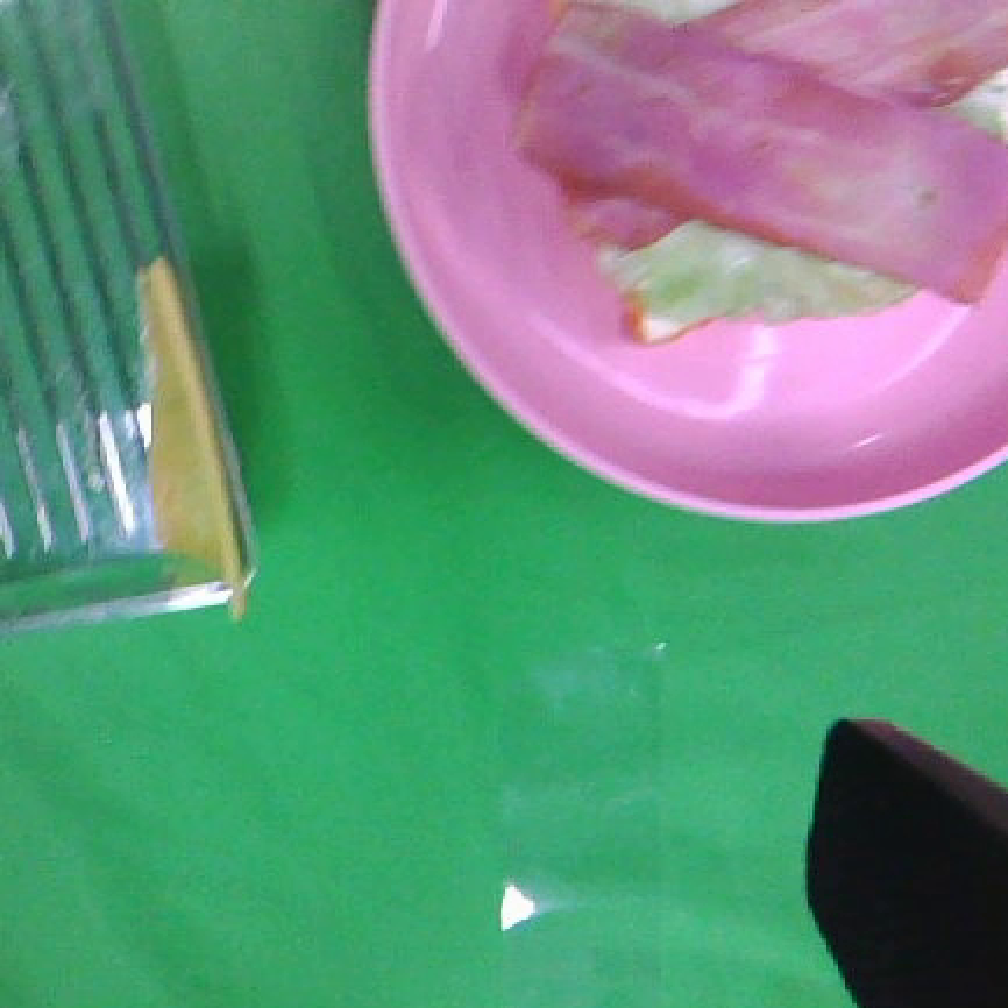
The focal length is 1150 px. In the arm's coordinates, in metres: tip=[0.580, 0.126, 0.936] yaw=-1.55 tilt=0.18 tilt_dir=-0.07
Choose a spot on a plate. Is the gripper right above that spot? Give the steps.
Plate: at (836, 417)
Where the gripper would land: (323, 483)
Gap right in the image ≈ 0.140 m
Gap up in the image ≈ 0.022 m
Image right, in the arm's axes = (cos(yaw), sin(yaw)) = (cos(-1.55), sin(-1.55)) = (0.021, -1.000)
Image up, in the arm's axes = (-sin(yaw), cos(yaw)) = (1.000, 0.021)
Move = gap right · image right + gap up · image up = 0.140 · (0.021, -1.000) + 0.022 · (1.000, 0.021) = (0.025, -0.140) m
Goal = tip + move = (0.580, 0.126) + (0.025, -0.140) = (0.605, -0.014) m
Length of the move = √(0.025² + (-0.140)²) = 0.142 m
Lined up (within 0.02 m)? 0.142 ≥ 0.02, so no
